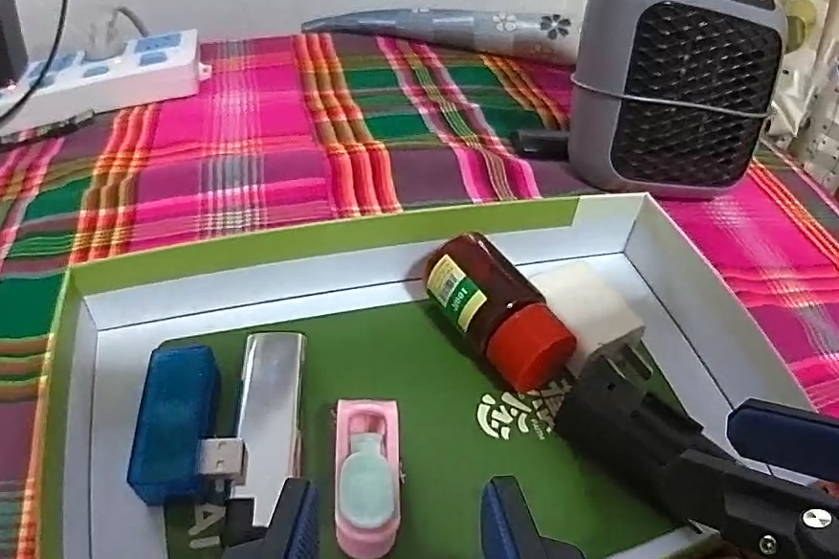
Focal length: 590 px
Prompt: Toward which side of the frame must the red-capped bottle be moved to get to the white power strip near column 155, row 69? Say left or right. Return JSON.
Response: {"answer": "left"}

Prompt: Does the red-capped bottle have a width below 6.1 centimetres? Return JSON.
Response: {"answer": true}

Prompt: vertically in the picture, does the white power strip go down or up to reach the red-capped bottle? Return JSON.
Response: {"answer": "down"}

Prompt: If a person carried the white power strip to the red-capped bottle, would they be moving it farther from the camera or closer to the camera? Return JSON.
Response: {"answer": "closer"}

